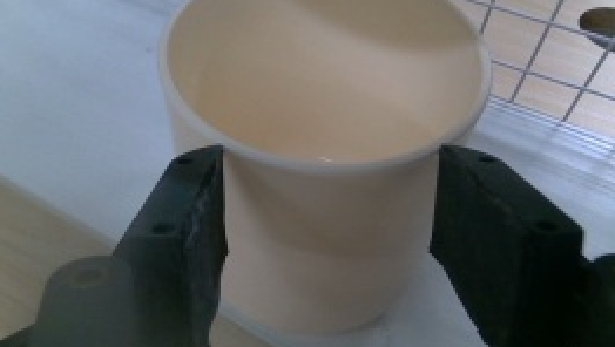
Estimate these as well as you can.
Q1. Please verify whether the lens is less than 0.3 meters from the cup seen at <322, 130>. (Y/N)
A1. Y

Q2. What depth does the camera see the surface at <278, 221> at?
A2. 0.115 meters

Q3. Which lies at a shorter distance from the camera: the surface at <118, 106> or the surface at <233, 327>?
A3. The surface at <233, 327>

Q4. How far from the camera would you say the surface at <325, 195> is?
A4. 0.102 meters

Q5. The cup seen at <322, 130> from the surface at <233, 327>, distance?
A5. 0.086 meters

